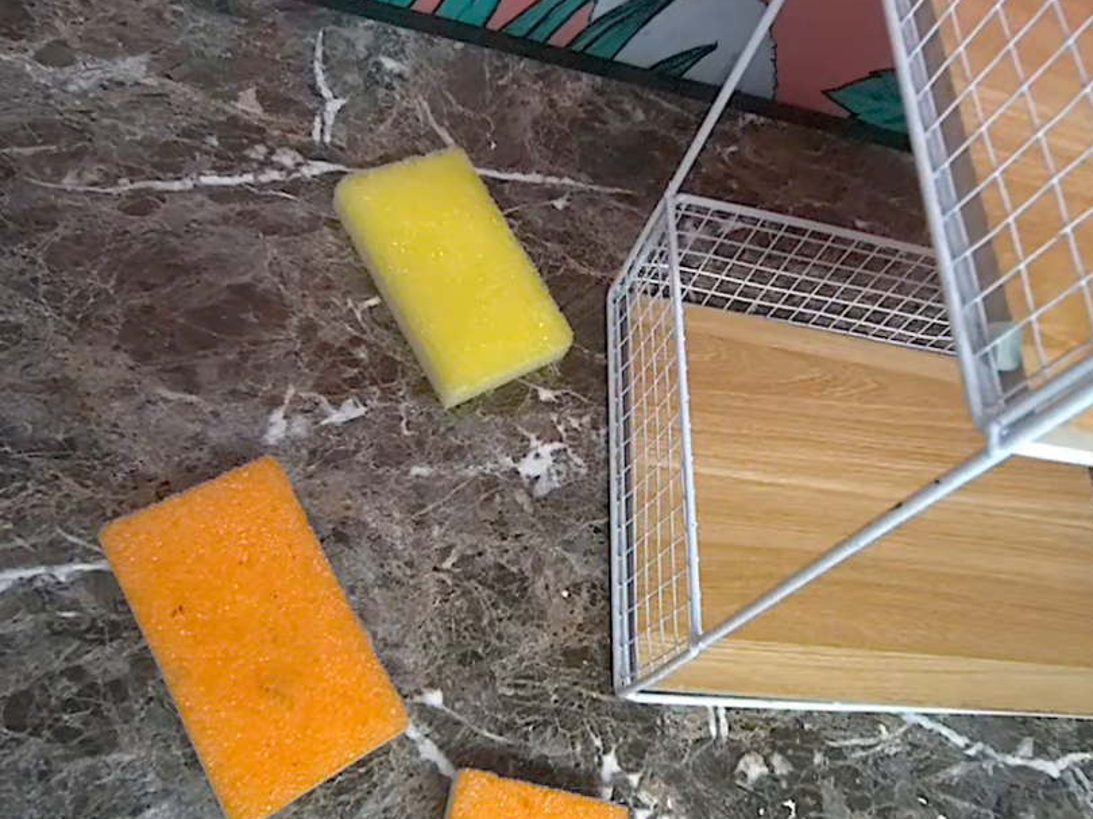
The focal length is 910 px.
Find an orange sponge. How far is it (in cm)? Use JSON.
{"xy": [274, 675], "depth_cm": 33.5}
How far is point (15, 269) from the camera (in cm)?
38.2
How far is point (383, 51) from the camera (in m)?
0.50
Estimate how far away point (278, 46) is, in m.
0.47
